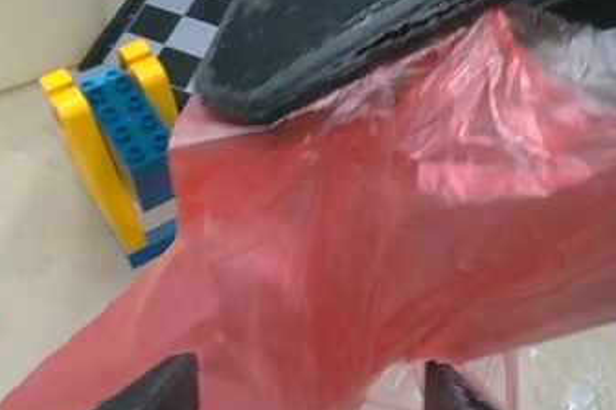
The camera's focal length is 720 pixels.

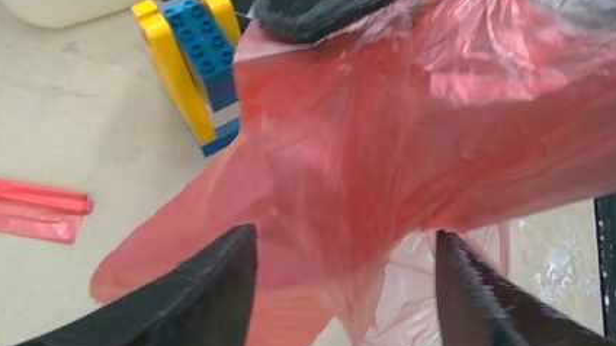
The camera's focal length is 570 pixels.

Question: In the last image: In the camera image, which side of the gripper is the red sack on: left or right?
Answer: Right

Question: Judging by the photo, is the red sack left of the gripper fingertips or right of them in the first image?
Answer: Right

